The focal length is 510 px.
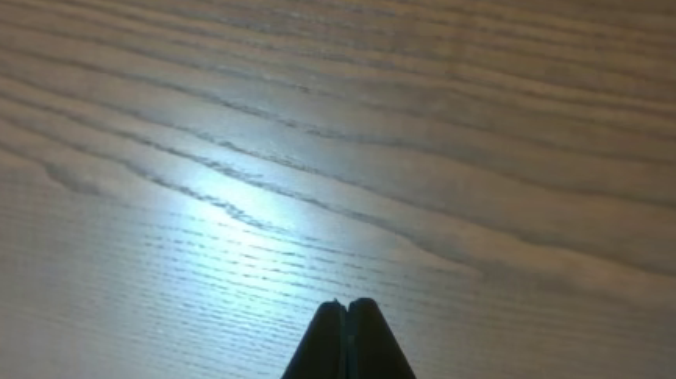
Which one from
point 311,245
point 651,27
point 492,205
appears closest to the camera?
point 651,27

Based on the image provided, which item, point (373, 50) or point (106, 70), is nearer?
point (373, 50)

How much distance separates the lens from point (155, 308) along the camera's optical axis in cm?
26.6

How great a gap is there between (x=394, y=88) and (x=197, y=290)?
0.463 feet

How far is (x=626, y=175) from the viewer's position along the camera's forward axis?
0.661 ft

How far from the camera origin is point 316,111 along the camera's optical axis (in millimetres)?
212

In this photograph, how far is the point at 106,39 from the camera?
214 mm

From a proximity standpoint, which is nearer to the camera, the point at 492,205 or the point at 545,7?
the point at 545,7

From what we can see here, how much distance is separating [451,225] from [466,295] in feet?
0.118

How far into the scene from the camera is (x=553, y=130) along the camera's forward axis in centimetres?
19.9

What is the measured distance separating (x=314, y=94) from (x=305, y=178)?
38 mm

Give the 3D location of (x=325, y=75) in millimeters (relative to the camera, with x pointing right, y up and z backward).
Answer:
(-5, 47, -205)

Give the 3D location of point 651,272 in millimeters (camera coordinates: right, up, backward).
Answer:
(133, -35, -215)

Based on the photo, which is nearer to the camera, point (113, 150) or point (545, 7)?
point (545, 7)

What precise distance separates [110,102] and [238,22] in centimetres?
7.2

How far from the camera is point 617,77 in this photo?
0.188m

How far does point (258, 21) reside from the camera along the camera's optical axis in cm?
20.1

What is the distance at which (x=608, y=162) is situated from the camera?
20.1 centimetres

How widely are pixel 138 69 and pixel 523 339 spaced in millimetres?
212

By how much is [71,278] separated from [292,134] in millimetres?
148

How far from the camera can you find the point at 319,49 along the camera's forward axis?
201 mm

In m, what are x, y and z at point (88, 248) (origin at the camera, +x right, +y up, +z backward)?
(-0.126, -0.030, -0.258)

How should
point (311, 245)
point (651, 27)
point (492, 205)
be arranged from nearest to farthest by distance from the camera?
point (651, 27)
point (492, 205)
point (311, 245)
